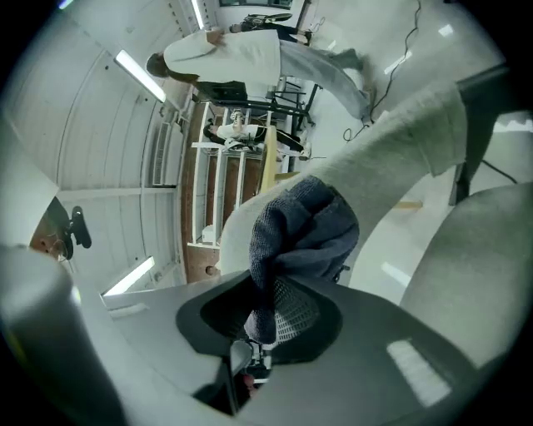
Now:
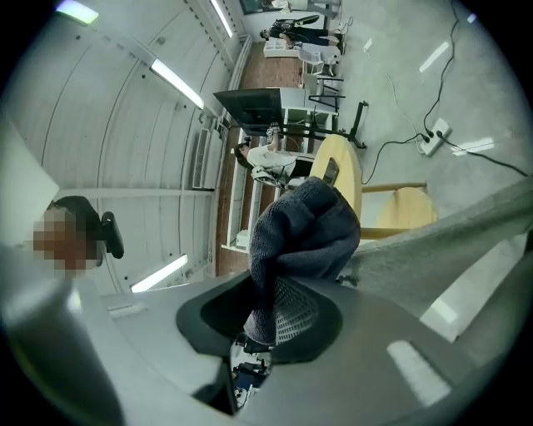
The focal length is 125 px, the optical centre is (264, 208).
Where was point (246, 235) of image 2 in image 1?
[212, 230]
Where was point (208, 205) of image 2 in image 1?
[170, 203]
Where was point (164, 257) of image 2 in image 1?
[130, 262]
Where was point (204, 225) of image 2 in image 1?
[168, 224]
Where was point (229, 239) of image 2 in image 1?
[195, 236]
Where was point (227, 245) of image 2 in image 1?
[194, 243]
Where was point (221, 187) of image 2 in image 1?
[183, 183]
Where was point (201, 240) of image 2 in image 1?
[167, 240]
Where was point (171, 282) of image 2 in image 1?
[141, 287]
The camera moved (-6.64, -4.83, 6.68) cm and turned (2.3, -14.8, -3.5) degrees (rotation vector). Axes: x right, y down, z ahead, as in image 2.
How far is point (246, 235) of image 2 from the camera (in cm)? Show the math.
Match in image 1: (212, 230)
Lens distortion: small
With the camera's turn undone = (212, 230) rotated by (-2.3, 14.8, 3.5) degrees = (245, 231)
Disparity in y = 231 − 235 = -4 px, too small to triangulate
Depth ≈ 240.1 cm
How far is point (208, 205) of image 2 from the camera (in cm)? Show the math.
Match in image 1: (170, 203)
Lens distortion: too large to triangulate
Depth ≈ 317.4 cm
